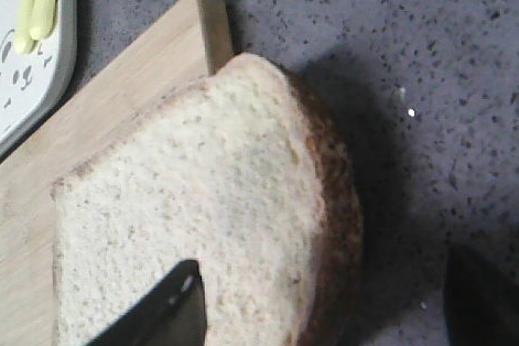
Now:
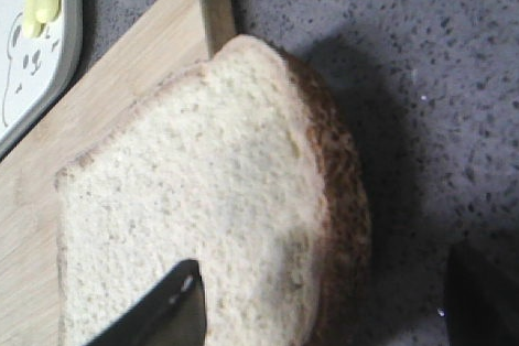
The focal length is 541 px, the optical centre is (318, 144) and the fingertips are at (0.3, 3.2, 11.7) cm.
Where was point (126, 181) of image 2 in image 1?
[126, 189]
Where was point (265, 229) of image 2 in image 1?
[265, 230]
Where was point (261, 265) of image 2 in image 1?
[260, 263]
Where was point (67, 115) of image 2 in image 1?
[61, 128]
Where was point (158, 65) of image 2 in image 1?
[156, 81]
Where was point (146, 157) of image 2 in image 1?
[147, 165]
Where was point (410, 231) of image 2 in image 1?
[397, 233]
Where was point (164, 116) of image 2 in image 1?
[167, 127]
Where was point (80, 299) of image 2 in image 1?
[76, 303]
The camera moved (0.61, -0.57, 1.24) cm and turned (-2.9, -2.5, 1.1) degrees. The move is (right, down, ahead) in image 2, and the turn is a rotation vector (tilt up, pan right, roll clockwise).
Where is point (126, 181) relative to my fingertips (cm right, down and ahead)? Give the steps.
Same point in image 1: (126, 189)
Lens distortion: small
Without the rotation = (126, 189) rotated by (2.9, 2.5, -1.1) degrees = (153, 164)
Disparity in x = 153 − 126 = 27 px
Pixels from centre = 153 − 318 = -165 px
Depth = (focal length × move right − pixels from centre × move ahead) / disparity = (541 × 0.61 − (-165) × 1.24) / 27 = (330.01 − (-204.6)) / 27 = 534.61 / 27 = 19.8 cm
Right of the camera = (x − centre x) × depth / focal length = (126 − 318) × 19.8 / 541 = -7.0 cm
Down from the camera = (y − centre y) × depth / focal length = (181 − 144) × 19.8 / 541 = 1.4 cm
Offset = (right, down, depth) − fingertips = (-7.0, 1.4, 19.8) − (0.3, 3.2, 11.7) = (-7.3, -1.8, 8.1) cm
Would the fingertips close on that exact spot? no
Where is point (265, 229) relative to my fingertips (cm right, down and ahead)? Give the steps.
Same point in image 1: (265, 230)
Lens distortion: small
Without the rotation = (265, 230) rotated by (2.9, 2.5, -1.1) degrees = (290, 203)
Disparity in y = 203 − 229 = -26 px
Pixels from centre = 203 − 144 = 59 px
Depth = (focal length × move down − pixels from centre × move ahead) / disparity = (541 × (-0.57) − 59 × 1.24) / (-26) = (-308.37 − 73.16) / (-26) = -381.53 / (-26) = 14.7 cm
Right of the camera = (x − centre x) × depth / focal length = (265 − 318) × 14.7 / 541 = -1.4 cm
Down from the camera = (y − centre y) × depth / focal length = (229 − 144) × 14.7 / 541 = 2.3 cm
Offset = (right, down, depth) − fingertips = (-1.4, 2.3, 14.7) − (0.3, 3.2, 11.7) = (-1.7, -0.9, 3.0) cm
Would the fingertips close on that exact spot? no
